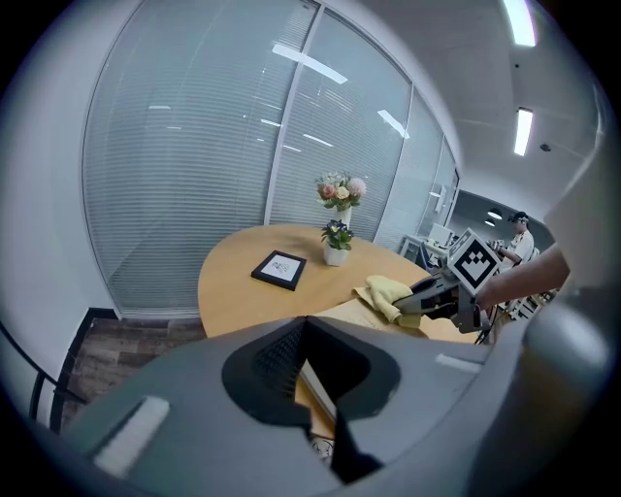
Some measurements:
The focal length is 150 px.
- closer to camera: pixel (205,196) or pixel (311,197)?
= pixel (205,196)
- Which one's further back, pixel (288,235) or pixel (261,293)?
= pixel (288,235)
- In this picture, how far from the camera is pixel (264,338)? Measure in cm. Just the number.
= 6.9
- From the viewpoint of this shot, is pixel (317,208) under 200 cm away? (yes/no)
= Yes
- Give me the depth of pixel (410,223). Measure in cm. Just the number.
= 170.2
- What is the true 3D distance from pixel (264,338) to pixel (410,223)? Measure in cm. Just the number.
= 218.2
